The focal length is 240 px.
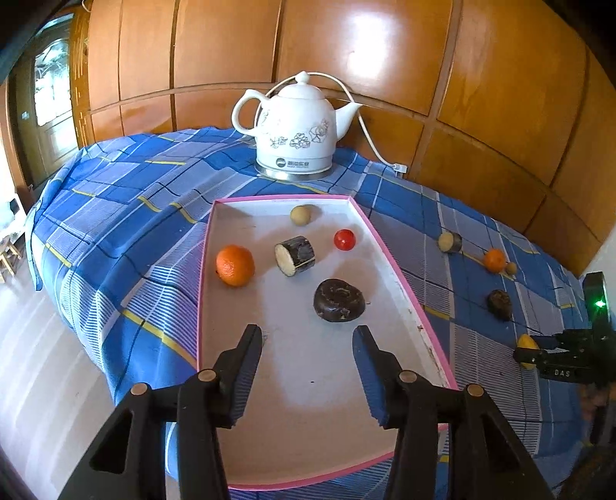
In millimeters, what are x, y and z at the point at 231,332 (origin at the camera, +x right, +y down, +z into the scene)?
(-65, 56, 192)

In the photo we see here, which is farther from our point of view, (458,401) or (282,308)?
(282,308)

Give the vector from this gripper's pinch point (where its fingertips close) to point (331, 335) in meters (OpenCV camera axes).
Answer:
(0.023, 0.025, 0.072)

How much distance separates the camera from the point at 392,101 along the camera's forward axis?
40.5cm

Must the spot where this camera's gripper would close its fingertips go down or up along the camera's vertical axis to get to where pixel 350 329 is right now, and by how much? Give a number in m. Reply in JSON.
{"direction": "down", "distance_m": 0.022}

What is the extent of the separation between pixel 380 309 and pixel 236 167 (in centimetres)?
36.3

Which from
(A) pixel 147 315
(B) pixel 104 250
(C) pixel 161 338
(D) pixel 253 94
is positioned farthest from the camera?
(D) pixel 253 94

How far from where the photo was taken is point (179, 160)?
1.444 ft

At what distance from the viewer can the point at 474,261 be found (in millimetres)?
323

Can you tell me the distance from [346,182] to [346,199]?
12.6 centimetres

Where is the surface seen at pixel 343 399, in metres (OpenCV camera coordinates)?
(0.030, 0.103, 0.164)

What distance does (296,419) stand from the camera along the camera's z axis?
0.15 metres

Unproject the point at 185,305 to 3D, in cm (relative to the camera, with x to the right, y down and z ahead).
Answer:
(-10.8, 3.4, 19.1)

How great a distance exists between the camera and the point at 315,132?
0.34m

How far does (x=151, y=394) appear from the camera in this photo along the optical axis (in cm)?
6.2

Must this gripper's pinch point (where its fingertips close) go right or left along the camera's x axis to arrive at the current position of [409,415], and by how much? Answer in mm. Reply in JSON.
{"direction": "right", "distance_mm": 31}

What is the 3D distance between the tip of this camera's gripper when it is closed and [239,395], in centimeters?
6.2

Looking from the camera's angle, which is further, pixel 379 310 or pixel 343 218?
pixel 343 218

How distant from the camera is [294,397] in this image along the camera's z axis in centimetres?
16.2

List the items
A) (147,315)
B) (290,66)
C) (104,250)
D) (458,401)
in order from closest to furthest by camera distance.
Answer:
(458,401) → (147,315) → (104,250) → (290,66)

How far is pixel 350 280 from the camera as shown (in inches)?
9.83

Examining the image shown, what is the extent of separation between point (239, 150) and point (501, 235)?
628mm

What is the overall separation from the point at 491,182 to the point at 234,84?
2.355 ft

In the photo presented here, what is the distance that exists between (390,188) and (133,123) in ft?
3.30

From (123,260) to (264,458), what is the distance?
0.24 meters

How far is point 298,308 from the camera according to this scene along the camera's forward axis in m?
0.22

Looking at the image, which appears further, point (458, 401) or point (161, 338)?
point (161, 338)
